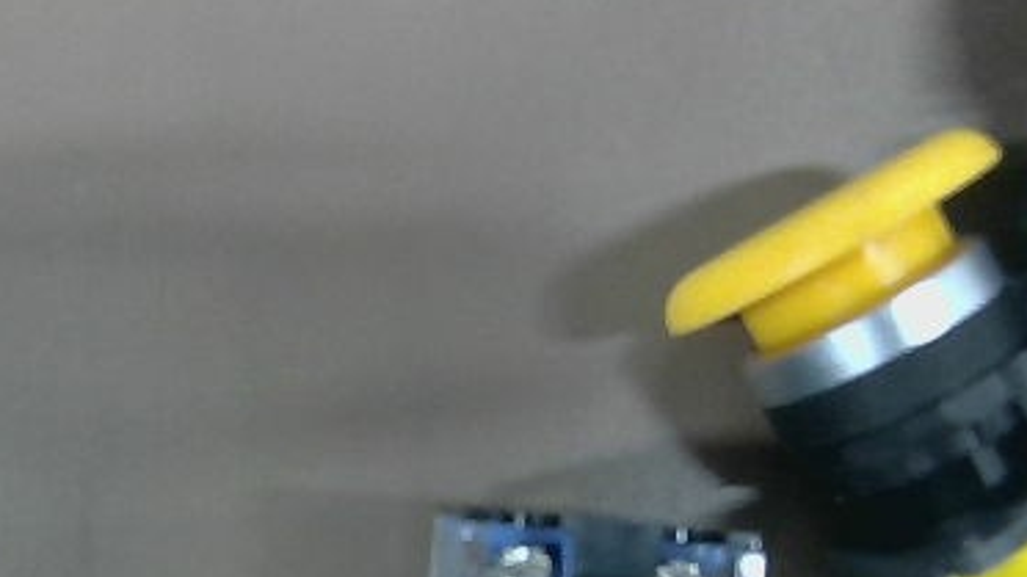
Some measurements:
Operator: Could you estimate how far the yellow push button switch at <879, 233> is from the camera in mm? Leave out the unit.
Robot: 129
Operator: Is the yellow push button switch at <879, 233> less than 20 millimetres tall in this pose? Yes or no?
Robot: no
